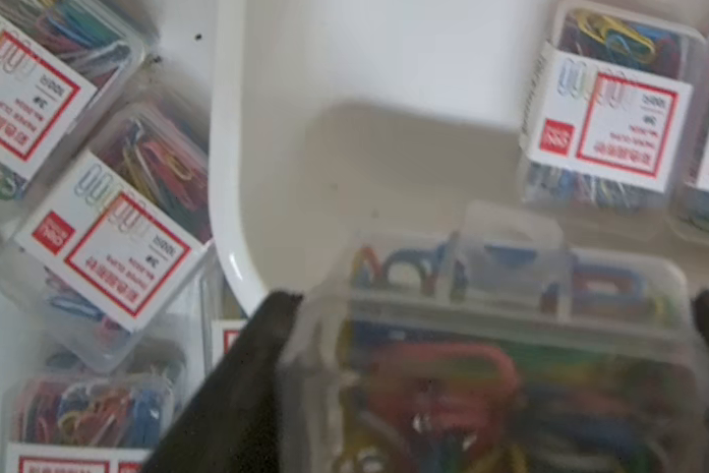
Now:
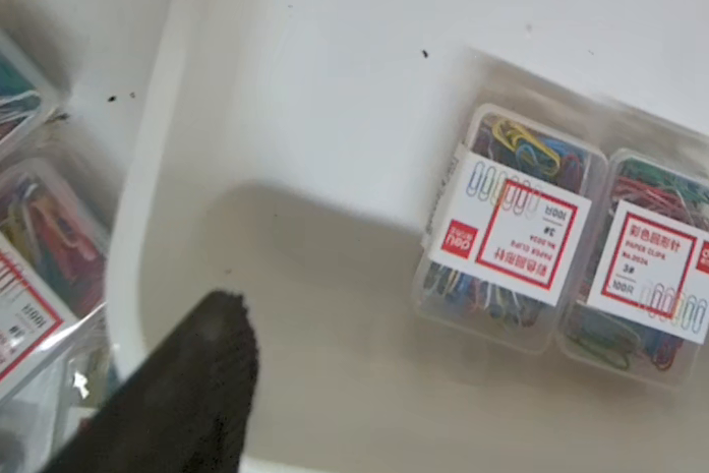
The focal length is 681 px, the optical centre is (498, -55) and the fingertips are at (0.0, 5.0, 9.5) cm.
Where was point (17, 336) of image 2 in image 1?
[153, 264]
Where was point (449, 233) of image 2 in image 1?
[544, 132]
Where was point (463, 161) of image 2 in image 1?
[551, 60]
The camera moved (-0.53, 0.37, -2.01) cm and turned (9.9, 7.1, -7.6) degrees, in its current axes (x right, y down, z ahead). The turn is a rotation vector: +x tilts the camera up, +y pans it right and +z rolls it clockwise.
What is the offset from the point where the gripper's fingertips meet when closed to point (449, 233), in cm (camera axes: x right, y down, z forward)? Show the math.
Match in image 1: (544, 132)
Lens distortion: small, but non-square pixels can throw off triangulation
Depth ≈ 22.7 cm
Right of the camera ≈ -1.6 cm
Down from the camera ≈ 9.0 cm
Offset = (right, down, depth) - fingertips = (-1.6, 9.0, 22.7) - (0.0, 5.0, 9.5) = (-1.6, 4.0, 13.2) cm
Between the fingers? no
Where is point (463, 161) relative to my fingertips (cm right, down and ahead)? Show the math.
Match in image 1: (551, 60)
Lens distortion: small, but non-square pixels can throw off triangulation
Depth ≈ 23.1 cm
Right of the camera ≈ -1.2 cm
Down from the camera ≈ 6.9 cm
Offset = (right, down, depth) - fingertips = (-1.2, 6.9, 23.1) - (0.0, 5.0, 9.5) = (-1.2, 1.9, 13.6) cm
Between the fingers? no
